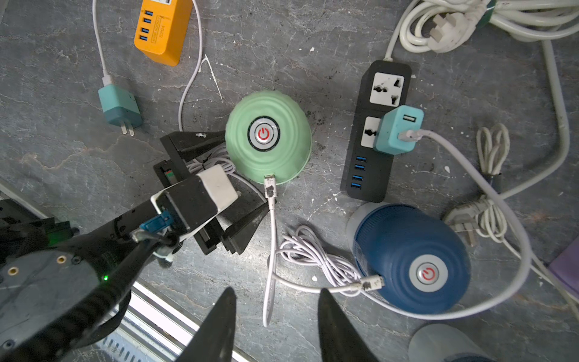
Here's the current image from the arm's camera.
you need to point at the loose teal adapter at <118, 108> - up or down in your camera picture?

Up.

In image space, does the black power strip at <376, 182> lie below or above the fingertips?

Above.

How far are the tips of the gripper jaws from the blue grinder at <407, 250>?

13.1 centimetres.

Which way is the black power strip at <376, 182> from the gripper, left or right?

Right.

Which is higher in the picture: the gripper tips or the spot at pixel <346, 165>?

The spot at pixel <346, 165>.

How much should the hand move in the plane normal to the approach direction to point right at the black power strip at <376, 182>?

11.8 centimetres right, 2.4 centimetres down.

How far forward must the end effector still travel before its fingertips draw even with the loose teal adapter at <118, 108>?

22.2 centimetres.

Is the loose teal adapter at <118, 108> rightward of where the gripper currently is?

No.

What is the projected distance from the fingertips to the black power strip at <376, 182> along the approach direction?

16.1 centimetres.

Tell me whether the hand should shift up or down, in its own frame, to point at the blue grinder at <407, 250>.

Down.

